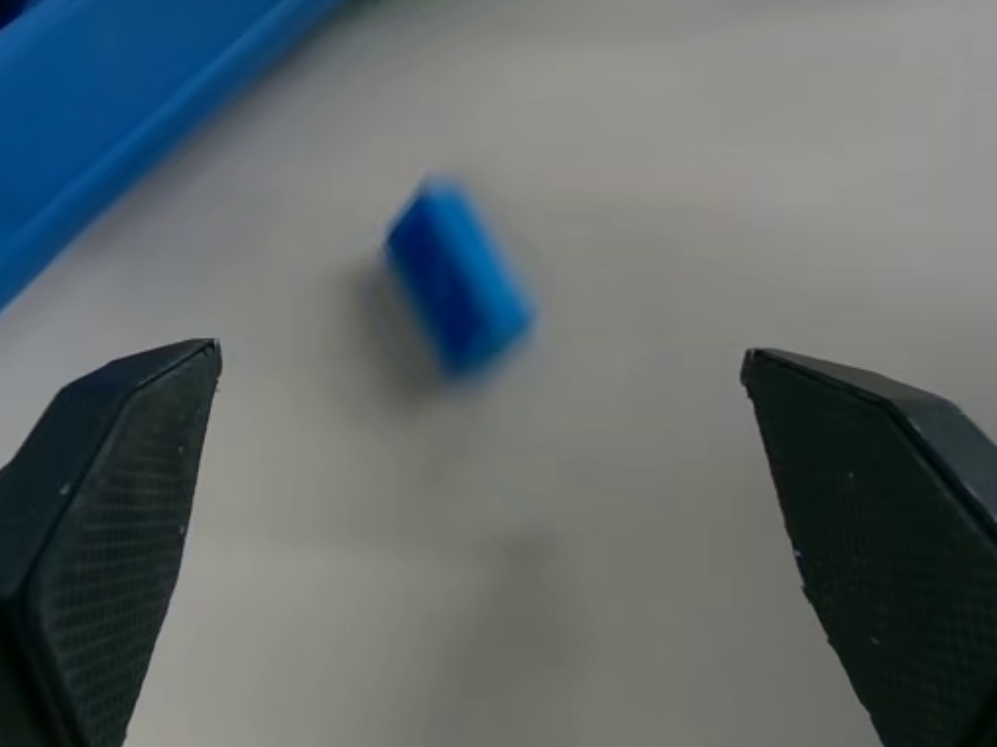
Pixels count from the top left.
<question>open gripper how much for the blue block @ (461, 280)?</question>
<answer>2.1 centimetres.</answer>
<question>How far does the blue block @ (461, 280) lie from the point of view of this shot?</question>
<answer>14.0 centimetres.</answer>
